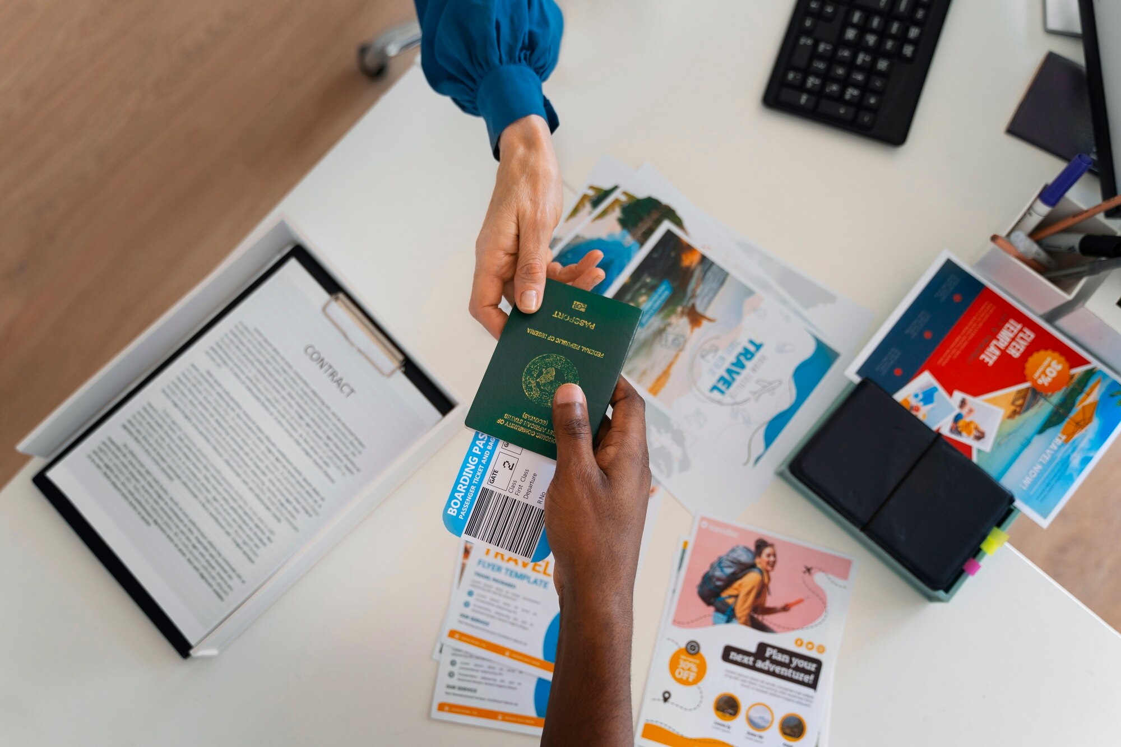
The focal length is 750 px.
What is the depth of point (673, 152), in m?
0.760
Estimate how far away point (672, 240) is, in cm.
73.9
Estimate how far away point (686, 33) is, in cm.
77.9
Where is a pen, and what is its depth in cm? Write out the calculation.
Position in the image: (1052, 193)
Opposite edges: (1019, 230), (1087, 156)
Size in pixels = √((1087 − 1019)² + (230 − 156)²) = 100 px
Real size ≈ 8.5 cm
Depth = focal length × real size ÷ size in pixels = 750 × 8.5 ÷ 100 = 63.8 cm
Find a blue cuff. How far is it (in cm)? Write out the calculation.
Position in the image: (511, 100)
Opposite edges: (478, 110), (540, 91)
Size in pixels = √((540 − 478)² + (110 − 91)²) = 65 px
Real size ≈ 5.9 cm
Depth = focal length × real size ÷ size in pixels = 750 × 5.9 ÷ 65 = 68.1 cm
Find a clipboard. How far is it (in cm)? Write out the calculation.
Position in the image: (334, 527)
Opposite edges: (119, 581), (384, 329)
Size in pixels = √((384 − 119)² + (581 − 329)²) = 366 px
Real size ≈ 32.7 cm
Depth = focal length × real size ÷ size in pixels = 750 × 32.7 ÷ 366 = 67.0 cm
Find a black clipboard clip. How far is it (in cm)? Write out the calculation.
Position in the image: (363, 334)
Opposite edges: (328, 298), (398, 370)
Size in pixels = √((398 − 328)² + (370 − 298)²) = 100 px
Real size ≈ 9.0 cm
Depth = focal length × real size ÷ size in pixels = 750 × 9.0 ÷ 100 = 67.5 cm
